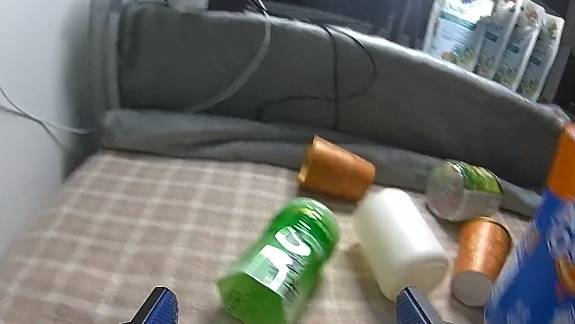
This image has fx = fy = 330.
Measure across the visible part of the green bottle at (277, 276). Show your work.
Real size ≈ 12.2 cm
Edge pixels: (239, 321), (332, 213)
Size in pixels = √((332 - 239)² + (321 - 213)²) = 143 px
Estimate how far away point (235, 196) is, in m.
0.380
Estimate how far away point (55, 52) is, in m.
0.304
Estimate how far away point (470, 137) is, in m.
0.477
